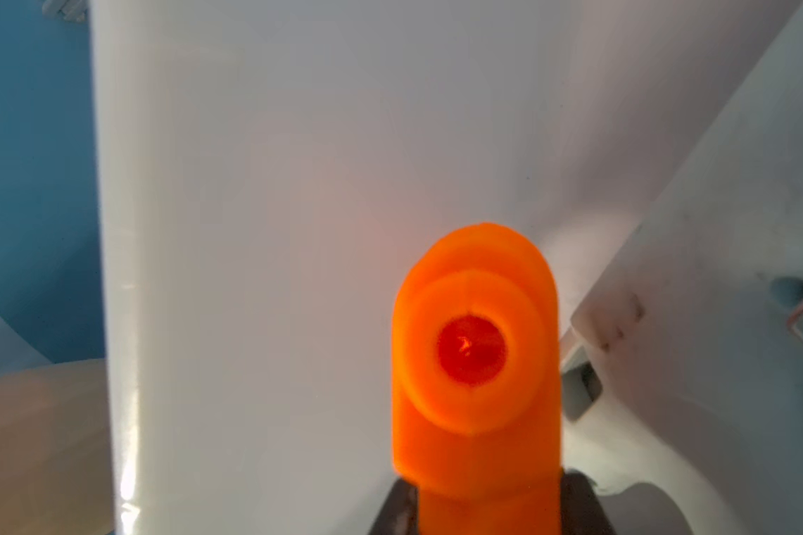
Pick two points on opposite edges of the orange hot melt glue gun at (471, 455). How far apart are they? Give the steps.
Real size ~ 2.5 cm
Edges: (394, 457), (560, 454)
Size in the image = sqrt((560 - 394)**2 + (457 - 454)**2) = 166 px
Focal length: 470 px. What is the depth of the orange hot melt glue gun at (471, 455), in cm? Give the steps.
Distance = focal length * real size / size in the image = 470 * 2.5 / 166 = 7.1 cm
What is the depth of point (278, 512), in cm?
15.2
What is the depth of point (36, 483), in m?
0.444
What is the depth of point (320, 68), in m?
0.107
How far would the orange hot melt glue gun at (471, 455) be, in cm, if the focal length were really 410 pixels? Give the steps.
Distance = focal length * real size / size in the image = 410 * 2.5 / 166 = 6.2 cm
